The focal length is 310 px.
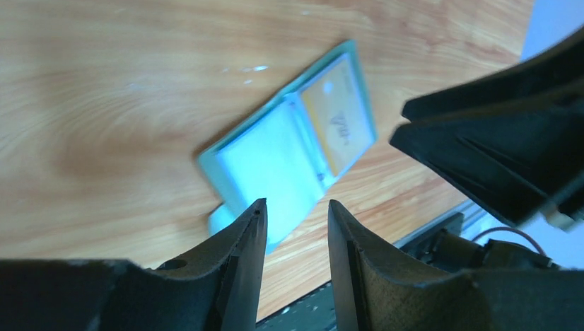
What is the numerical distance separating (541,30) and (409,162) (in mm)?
435

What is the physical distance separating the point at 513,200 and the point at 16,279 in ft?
0.624

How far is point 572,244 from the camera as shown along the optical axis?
571mm

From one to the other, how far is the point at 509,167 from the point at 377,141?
0.563 ft

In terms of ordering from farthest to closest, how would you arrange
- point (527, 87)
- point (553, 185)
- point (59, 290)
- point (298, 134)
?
point (298, 134)
point (527, 87)
point (553, 185)
point (59, 290)

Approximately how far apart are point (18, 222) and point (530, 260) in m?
0.495

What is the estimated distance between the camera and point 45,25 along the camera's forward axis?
0.131 meters

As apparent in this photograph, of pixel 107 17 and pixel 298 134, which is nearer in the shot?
pixel 107 17

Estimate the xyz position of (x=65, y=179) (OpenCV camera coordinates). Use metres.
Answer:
(-0.110, 0.007, 0.149)

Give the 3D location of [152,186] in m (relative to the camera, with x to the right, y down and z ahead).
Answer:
(-0.080, 0.012, 0.177)

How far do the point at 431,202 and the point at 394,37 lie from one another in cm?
26.4

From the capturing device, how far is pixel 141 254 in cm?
18.2

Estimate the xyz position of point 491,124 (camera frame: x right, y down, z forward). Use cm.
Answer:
(9.5, -2.0, 14.2)

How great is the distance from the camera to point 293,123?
0.736 ft

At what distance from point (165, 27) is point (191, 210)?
108 millimetres

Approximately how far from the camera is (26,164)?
0.138m

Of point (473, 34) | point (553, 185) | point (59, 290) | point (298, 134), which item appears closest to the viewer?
point (59, 290)

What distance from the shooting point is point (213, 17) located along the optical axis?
17.6cm

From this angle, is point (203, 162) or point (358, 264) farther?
point (203, 162)

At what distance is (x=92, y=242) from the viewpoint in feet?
0.538

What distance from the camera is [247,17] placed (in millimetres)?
189

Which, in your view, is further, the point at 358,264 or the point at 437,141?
the point at 437,141

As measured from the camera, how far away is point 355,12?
0.813ft
